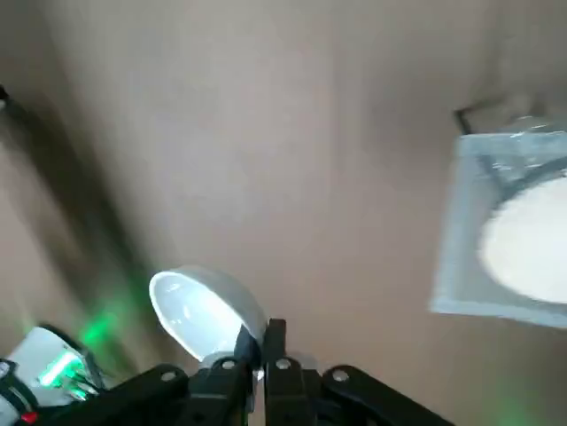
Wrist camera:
Relative to the camera, is pixel <141, 210> nearer than pixel <317, 398>? True or false?

False

Camera-to-pixel <46, 351> range? Round it.

About 77 centimeters

Give me the depth of pixel <100, 210>. Round it.

About 52 centimeters

which one is more distant pixel <306, 338> or pixel <379, 64>

Pixel <306, 338>

